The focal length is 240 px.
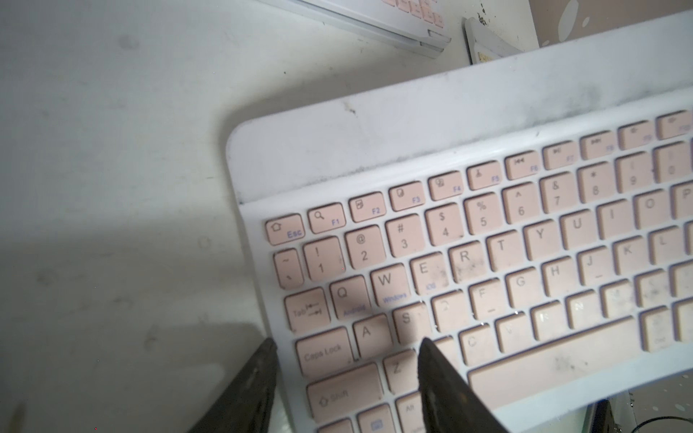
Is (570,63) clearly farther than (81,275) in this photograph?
Yes

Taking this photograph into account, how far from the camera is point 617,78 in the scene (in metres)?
0.103

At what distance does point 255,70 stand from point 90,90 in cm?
5.3

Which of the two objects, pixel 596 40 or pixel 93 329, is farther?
pixel 596 40

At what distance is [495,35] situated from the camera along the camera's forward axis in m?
0.282

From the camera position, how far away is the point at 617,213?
105mm

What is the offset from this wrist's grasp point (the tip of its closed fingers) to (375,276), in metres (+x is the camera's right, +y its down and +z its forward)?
(0.012, -0.027, 0.000)

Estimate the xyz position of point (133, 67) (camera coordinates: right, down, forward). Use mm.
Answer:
(-68, -44, 78)

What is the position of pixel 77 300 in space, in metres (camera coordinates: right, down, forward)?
(-0.072, 0.022, 0.065)

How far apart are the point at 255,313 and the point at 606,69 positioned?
172 mm

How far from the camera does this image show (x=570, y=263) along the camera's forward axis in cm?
10.4

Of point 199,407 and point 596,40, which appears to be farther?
point 596,40

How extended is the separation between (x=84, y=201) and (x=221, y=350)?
0.058m

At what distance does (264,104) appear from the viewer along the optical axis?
4.05 inches

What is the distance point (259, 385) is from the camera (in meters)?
0.076

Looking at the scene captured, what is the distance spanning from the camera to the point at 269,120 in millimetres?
90

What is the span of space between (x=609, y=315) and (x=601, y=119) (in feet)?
0.262

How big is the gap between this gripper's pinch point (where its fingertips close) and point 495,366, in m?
0.062

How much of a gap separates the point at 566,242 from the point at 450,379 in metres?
0.079

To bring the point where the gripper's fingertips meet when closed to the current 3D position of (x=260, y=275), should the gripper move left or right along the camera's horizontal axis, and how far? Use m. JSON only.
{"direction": "left", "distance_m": 0.031}

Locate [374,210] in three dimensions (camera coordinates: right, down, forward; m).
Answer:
(0.011, -0.001, 0.095)

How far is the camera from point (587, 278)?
0.345 ft

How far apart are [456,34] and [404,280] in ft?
0.791

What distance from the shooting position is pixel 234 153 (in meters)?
0.088

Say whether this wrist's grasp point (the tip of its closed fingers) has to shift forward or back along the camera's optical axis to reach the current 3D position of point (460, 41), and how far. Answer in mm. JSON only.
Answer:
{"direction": "forward", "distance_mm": 138}
